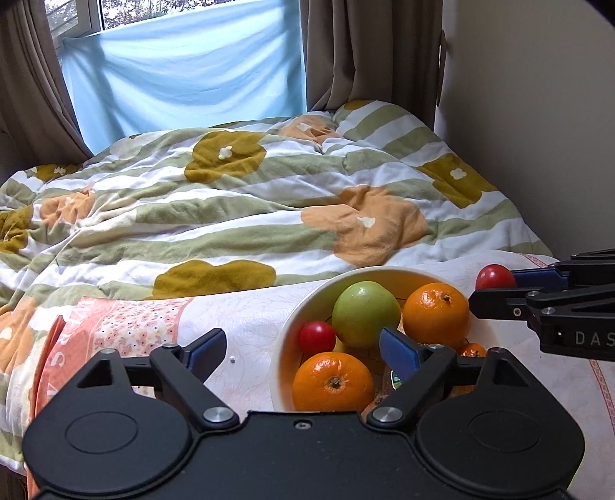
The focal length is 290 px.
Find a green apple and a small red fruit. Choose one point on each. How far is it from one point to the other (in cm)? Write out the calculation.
Green apple: at (365, 314), depth ≈ 21.3 cm
Small red fruit: at (317, 337), depth ≈ 21.7 cm
Difference in the image plane ≈ 4.1 cm
Depth difference = 21.7 - 21.3 = 0.4 cm
Straight-line distance = √(difference in the image plane² + depth difference²) = √(4.1² + 0.4²) = 4.1 cm
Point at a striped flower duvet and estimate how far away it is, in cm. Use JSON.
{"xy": [231, 215], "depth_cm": 66.7}
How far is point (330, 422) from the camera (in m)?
0.061
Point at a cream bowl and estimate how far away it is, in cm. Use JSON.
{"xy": [308, 304], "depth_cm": 24.0}
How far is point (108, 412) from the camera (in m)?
0.053
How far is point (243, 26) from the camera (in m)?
0.925
